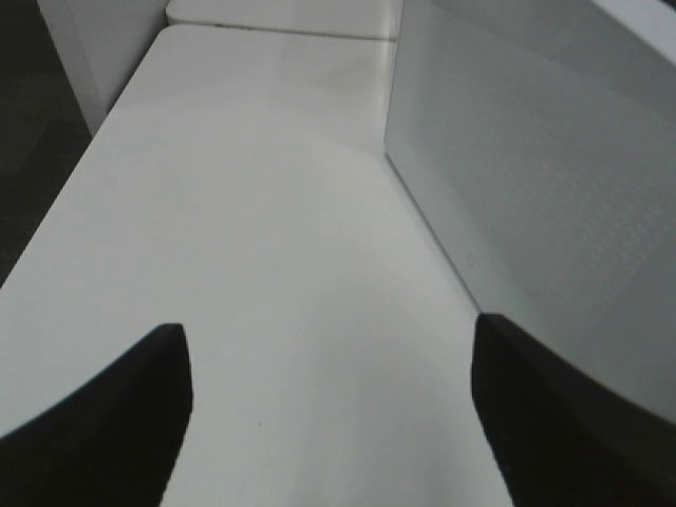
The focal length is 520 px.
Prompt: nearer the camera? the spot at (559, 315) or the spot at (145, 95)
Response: The spot at (559, 315) is nearer the lens.

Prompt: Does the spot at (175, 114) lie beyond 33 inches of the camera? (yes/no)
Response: No.

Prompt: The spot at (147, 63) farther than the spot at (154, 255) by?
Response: 8.0 inches behind.

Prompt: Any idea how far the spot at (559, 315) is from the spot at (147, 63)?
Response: Looks like 22.8 inches.

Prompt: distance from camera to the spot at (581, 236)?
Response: It's 11.3 inches away.

